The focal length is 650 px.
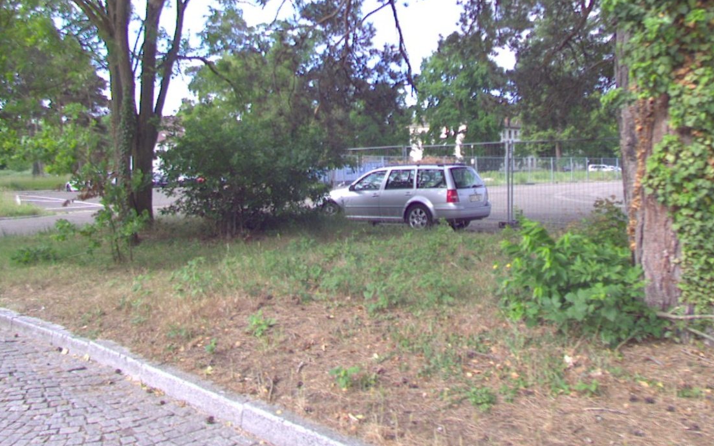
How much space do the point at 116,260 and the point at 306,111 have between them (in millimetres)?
4075

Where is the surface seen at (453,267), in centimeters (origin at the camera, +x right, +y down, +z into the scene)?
(120, 53, 820)

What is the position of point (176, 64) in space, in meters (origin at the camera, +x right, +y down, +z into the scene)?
(-3.84, -3.26, 13.43)

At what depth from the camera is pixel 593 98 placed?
1355cm

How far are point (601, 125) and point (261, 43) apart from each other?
23.5 feet

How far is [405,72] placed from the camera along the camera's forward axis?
12.0 metres

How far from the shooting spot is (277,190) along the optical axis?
1349 cm

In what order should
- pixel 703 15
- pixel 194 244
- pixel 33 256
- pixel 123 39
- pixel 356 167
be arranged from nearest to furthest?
pixel 703 15 → pixel 33 256 → pixel 123 39 → pixel 194 244 → pixel 356 167

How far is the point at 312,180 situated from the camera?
12.9m

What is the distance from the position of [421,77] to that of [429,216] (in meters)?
2.90

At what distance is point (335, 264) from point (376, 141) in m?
3.62

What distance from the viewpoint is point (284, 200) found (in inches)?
465

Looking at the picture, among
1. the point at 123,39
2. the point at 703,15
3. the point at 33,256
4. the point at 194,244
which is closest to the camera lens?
the point at 703,15

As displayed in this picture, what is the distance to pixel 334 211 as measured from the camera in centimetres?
1509

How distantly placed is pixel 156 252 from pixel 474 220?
6.38 meters

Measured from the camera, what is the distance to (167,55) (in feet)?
43.3

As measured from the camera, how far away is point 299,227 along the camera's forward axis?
1241 cm

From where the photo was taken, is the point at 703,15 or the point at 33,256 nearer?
the point at 703,15

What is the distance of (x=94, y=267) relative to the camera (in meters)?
8.81

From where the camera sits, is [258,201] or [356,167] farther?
[356,167]

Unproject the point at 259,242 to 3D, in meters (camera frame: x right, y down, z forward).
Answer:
(-1.80, 0.35, 11.96)

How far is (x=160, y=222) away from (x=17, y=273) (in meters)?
3.93

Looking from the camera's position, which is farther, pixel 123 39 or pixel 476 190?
pixel 476 190
